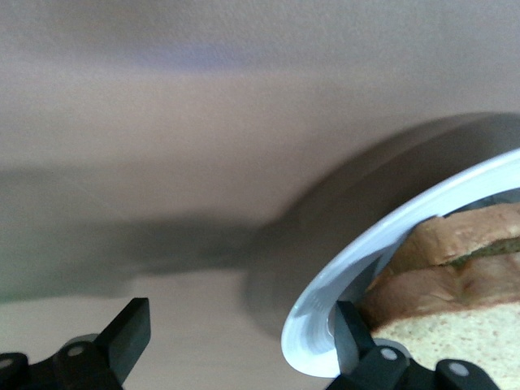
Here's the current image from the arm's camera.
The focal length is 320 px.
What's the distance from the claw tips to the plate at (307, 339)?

It measures 5.0 cm.

